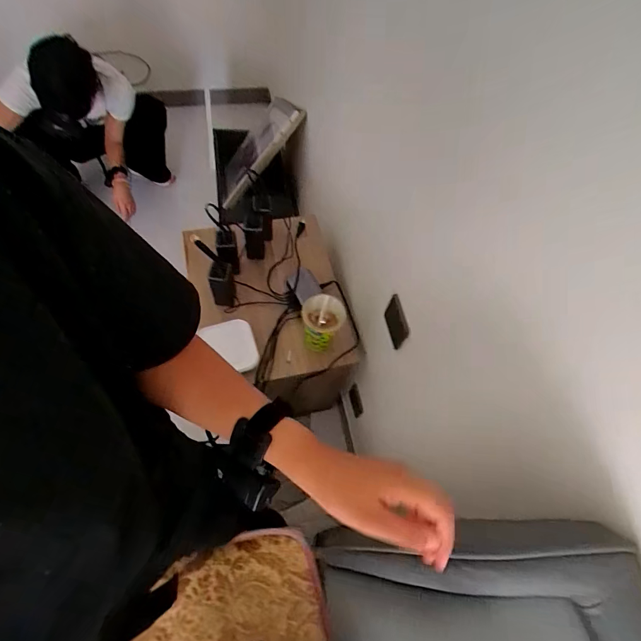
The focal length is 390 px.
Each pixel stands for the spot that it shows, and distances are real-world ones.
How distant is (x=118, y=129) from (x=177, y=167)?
0.228 metres

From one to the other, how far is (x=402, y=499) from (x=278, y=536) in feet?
2.161

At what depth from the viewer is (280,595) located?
2.590 ft

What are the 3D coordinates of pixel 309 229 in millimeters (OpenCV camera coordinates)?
(-31, -253, 1089)

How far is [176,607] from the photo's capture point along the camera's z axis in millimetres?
784

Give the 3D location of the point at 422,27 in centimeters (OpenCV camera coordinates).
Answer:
(7.8, -22.5, 30.1)

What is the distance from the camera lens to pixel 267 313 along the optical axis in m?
0.998

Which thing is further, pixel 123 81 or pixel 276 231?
pixel 123 81

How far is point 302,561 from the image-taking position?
825mm

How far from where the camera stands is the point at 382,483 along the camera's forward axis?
12.46 inches

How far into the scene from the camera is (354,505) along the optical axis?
1.029ft

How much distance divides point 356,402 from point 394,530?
2.844ft

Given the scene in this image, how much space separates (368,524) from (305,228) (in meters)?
0.895

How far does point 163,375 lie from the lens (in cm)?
35.2

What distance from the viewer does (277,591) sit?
0.794 meters

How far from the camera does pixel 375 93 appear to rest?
0.521m

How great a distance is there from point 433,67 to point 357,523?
430 millimetres

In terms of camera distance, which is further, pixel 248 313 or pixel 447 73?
pixel 248 313

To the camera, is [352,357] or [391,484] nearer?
[391,484]

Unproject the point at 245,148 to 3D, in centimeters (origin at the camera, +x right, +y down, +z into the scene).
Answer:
(-30.1, -69.1, 157.5)

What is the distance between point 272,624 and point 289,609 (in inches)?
1.53

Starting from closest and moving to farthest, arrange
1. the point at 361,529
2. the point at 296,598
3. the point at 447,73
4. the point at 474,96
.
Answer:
the point at 361,529, the point at 447,73, the point at 474,96, the point at 296,598

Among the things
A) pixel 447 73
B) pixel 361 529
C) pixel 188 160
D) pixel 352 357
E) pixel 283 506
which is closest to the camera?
pixel 361 529
